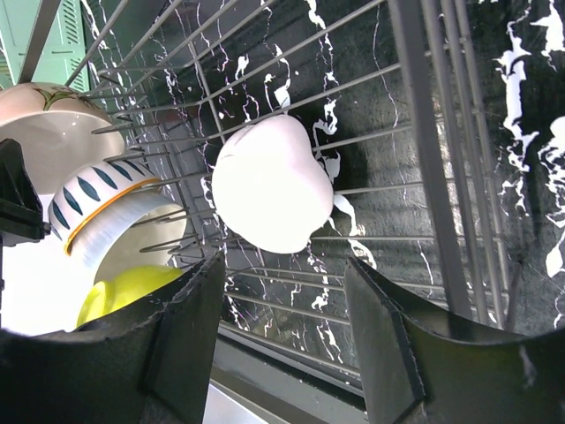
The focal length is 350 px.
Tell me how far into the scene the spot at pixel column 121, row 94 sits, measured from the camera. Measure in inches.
15.9 in

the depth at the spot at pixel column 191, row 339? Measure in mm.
99 mm

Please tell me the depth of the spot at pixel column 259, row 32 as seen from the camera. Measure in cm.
24.4 cm

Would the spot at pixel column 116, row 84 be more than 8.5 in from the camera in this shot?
yes

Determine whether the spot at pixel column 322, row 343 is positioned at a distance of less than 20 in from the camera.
yes

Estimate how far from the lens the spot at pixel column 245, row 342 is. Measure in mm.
453 mm

